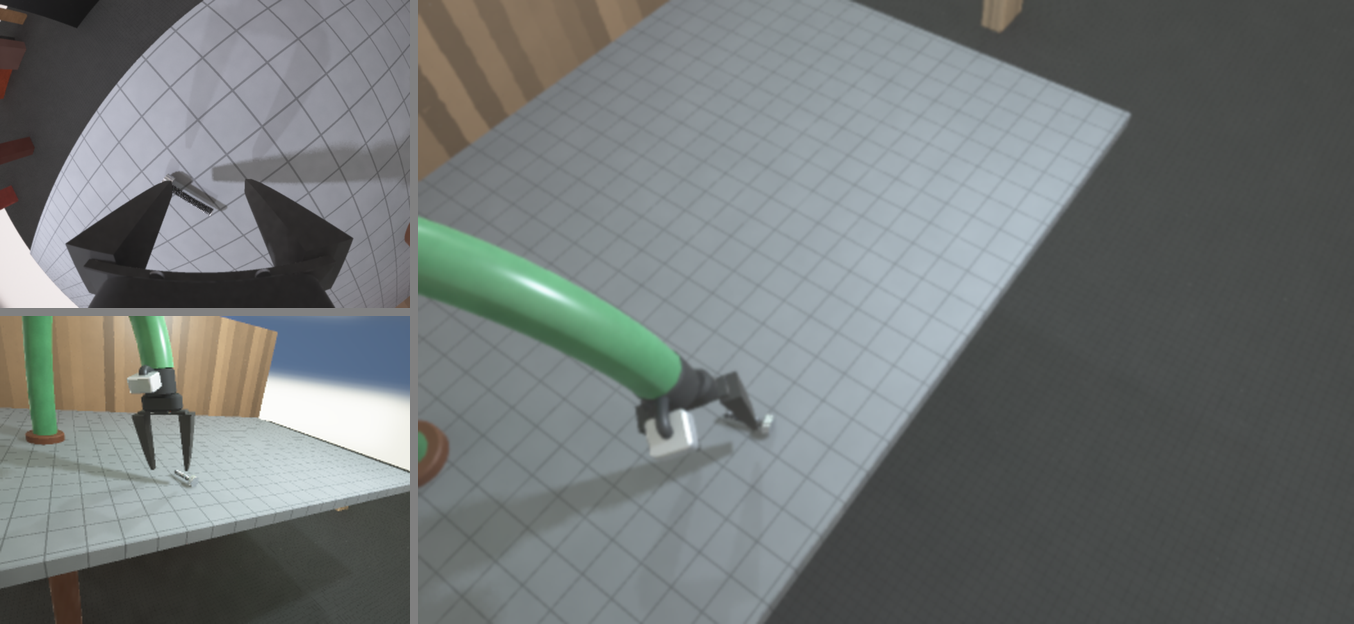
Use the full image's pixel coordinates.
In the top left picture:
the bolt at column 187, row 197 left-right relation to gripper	Left.
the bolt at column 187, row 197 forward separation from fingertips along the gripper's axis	23 millimetres.
